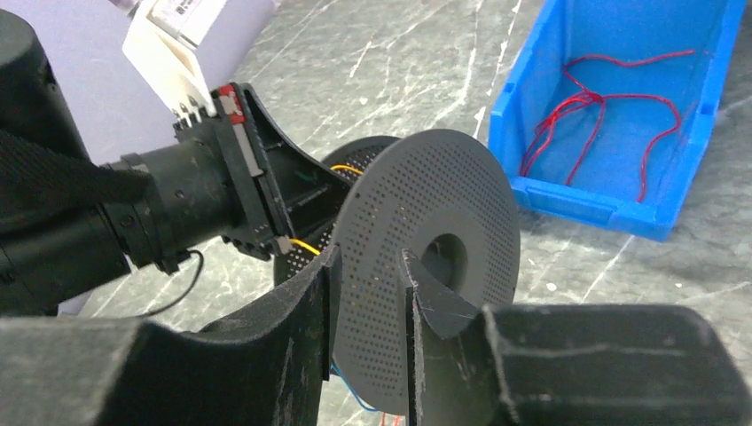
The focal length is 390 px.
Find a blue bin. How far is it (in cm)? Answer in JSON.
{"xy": [630, 30], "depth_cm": 40.4}
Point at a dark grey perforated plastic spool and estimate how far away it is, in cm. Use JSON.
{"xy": [432, 191], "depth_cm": 25.3}
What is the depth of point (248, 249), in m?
0.230
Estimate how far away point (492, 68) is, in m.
0.506
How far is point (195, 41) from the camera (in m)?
0.188
